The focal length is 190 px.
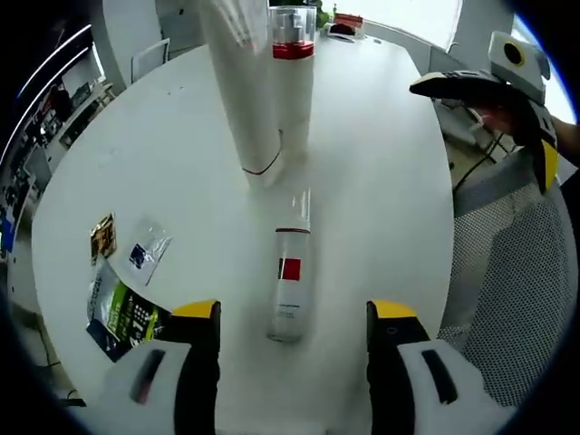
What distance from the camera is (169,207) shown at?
187 millimetres

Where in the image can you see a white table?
(381,163)

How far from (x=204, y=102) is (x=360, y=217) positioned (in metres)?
0.340

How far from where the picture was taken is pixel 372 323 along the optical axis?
0.084m

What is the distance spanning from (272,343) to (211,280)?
3.01 inches

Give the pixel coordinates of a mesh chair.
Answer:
[507, 299]

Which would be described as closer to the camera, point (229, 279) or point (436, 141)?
point (229, 279)

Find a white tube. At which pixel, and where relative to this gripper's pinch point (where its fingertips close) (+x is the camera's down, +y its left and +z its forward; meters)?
[242, 100], offset (-0.122, 0.029, -0.026)

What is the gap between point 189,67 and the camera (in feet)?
1.435

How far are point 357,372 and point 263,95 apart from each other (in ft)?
0.750

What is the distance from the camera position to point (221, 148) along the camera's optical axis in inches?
8.91

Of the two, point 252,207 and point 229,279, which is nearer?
point 229,279

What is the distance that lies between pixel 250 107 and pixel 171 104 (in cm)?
35.5

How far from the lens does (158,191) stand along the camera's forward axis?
196 millimetres

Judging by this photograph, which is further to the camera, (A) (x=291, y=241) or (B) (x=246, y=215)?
(B) (x=246, y=215)

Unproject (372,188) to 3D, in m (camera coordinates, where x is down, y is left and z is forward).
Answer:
(-0.031, -0.088, 0.200)

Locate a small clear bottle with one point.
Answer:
(290, 281)

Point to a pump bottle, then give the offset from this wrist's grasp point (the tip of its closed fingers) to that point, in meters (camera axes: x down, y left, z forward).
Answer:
[292,82], offset (-0.160, -0.001, 0.003)

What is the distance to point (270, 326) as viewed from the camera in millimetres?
117

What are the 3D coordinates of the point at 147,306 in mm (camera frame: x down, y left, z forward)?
(90, 147, 133)

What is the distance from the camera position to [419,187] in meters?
0.205

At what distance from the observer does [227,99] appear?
0.316 ft
